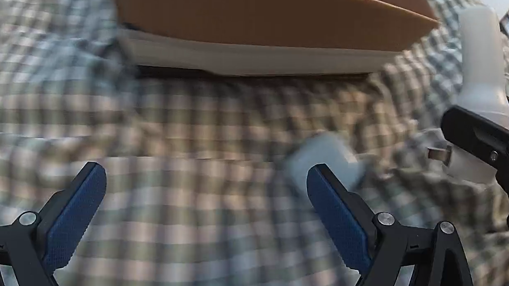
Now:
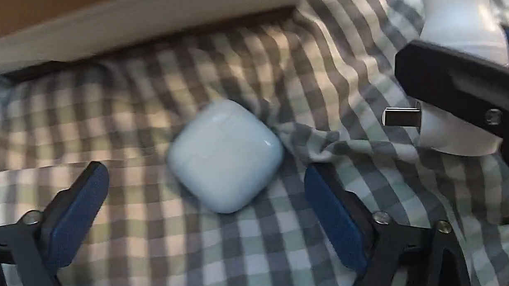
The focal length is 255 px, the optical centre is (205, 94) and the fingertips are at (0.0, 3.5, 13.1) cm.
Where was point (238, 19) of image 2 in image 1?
[332, 75]
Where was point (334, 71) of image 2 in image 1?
[390, 125]
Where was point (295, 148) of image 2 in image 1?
[368, 170]
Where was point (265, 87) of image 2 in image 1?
[349, 127]
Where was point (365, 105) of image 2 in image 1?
[408, 149]
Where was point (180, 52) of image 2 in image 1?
[299, 91]
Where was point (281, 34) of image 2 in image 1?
[358, 92]
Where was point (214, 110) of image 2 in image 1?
[323, 137]
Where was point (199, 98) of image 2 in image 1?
[310, 126]
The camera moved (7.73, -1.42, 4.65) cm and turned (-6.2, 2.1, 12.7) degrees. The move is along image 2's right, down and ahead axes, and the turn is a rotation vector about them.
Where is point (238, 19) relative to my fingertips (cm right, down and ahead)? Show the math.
Same point in image 1: (332, 75)
Lens distortion: too large to triangulate
Depth: about 15.1 cm
Right of the camera: about 2.0 cm
Down from the camera: about -4.6 cm
Offset = (right, down, depth) - fingertips = (2.0, -4.6, 15.1) - (0.0, 3.5, 13.1) = (2.0, -8.1, 2.0) cm
Is that point where the fingertips would close? no
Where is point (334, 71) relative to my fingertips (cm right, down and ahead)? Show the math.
Same point in image 1: (390, 125)
Lens distortion: too large to triangulate
Depth: about 13.6 cm
Right of the camera: about 7.6 cm
Down from the camera: about -1.4 cm
Offset = (right, down, depth) - fingertips = (7.6, -1.4, 13.6) - (0.0, 3.5, 13.1) = (7.6, -4.9, 0.5) cm
Is that point where the fingertips would close? no
